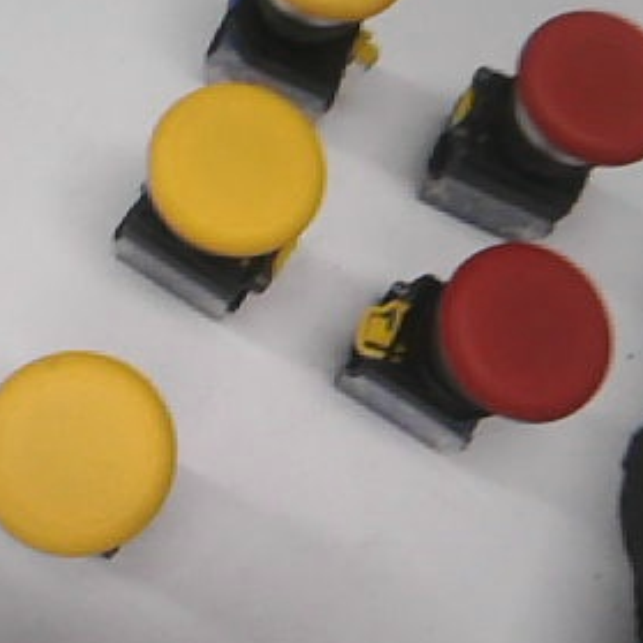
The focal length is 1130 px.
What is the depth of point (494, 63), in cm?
33.7
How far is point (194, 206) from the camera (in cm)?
23.0
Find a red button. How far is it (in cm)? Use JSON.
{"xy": [522, 316], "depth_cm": 23.6}
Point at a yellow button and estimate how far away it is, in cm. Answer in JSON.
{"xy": [77, 439], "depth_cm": 21.3}
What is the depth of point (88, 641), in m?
0.273
